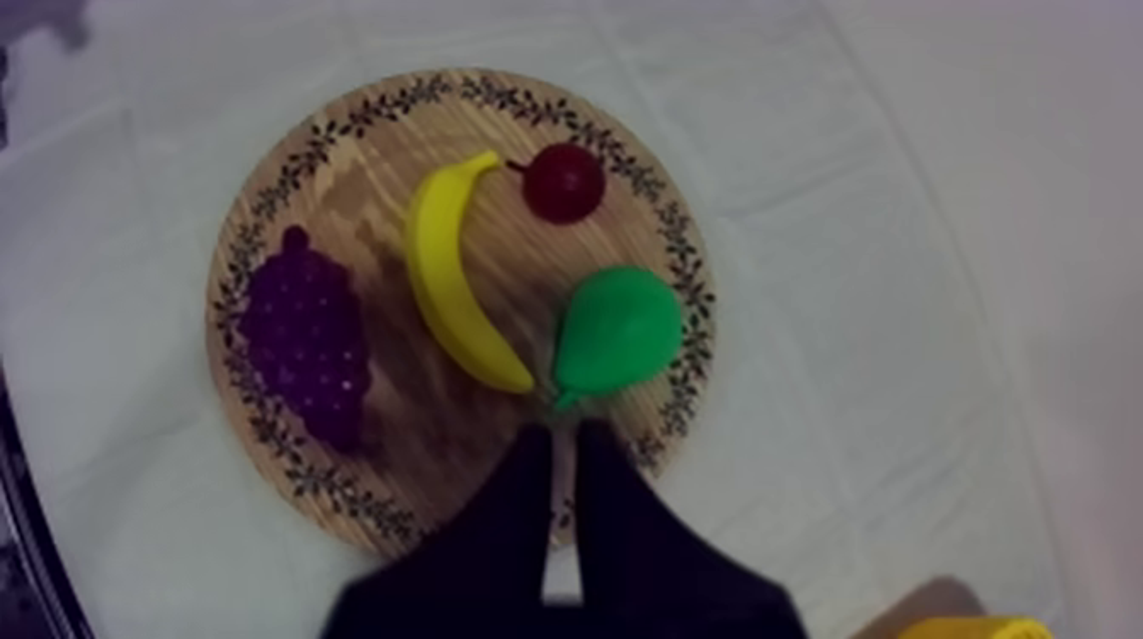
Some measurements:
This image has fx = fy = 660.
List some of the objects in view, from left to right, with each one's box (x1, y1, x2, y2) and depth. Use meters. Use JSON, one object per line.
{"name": "round wooden plate", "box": [208, 70, 714, 557], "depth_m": 0.377}
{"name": "purple toy grapes", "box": [238, 226, 371, 452], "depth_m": 0.310}
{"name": "yellow toy banana", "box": [407, 151, 534, 393], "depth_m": 0.345}
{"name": "red toy cherry", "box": [509, 143, 606, 224], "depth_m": 0.366}
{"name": "green toy pear", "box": [554, 267, 682, 410], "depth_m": 0.344}

